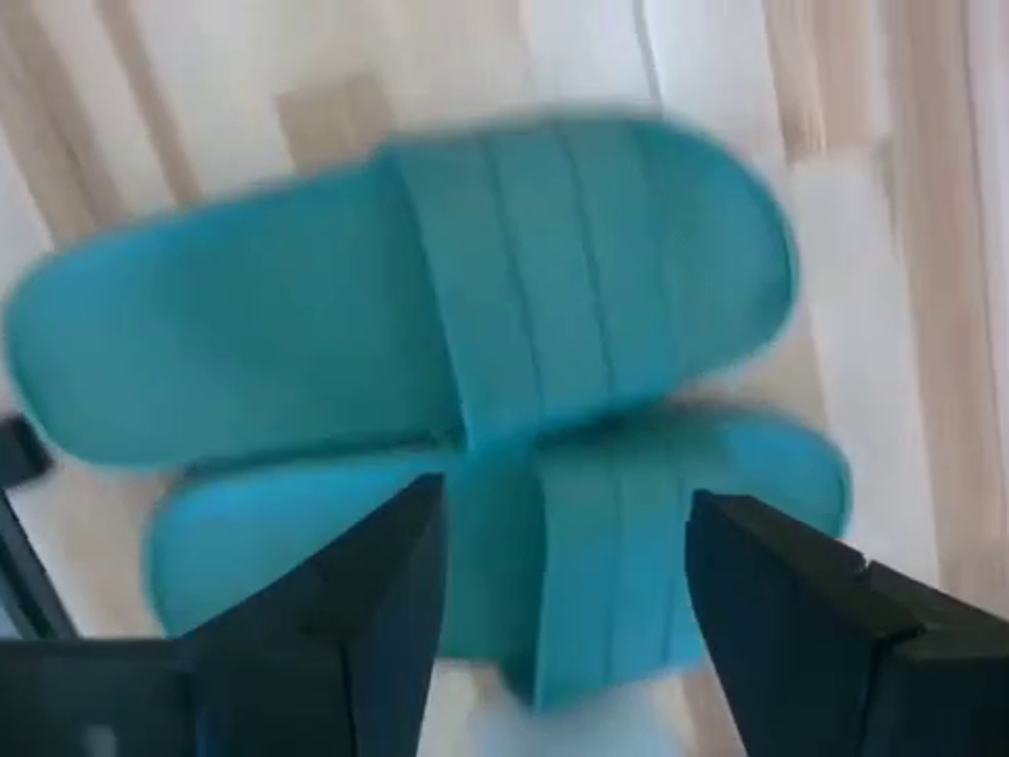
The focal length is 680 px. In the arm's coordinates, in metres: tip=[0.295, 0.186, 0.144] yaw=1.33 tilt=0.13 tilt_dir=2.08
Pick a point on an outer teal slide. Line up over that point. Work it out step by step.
Outer teal slide: pixel (459, 295)
Spot straight below the gripper: (502, 358)
Offset right in the picture ≈ -0.012 m
Offset up in the picture ≈ 0.019 m
Picture right, in the arm's axes = (cos(yaw), sin(yaw)) = (cos(1.33), sin(1.33)) = (0.238, 0.971)
Picture up, in the arm's axes = (-sin(yaw), cos(yaw)) = (-0.971, 0.238)
Move = offset right × picture right + offset up × picture up = -0.012 × (0.238, 0.971) + 0.019 × (-0.971, 0.238) = (-0.021, -0.007) m
Target = tip + move = (0.295, 0.186) + (-0.021, -0.007) = (0.274, 0.179) m
Length of the move = √((-0.021)² + (-0.007)²) = 0.022 m
Lined up to begin with (within 0.02 m)? 0.022 ≥ 0.02, so no
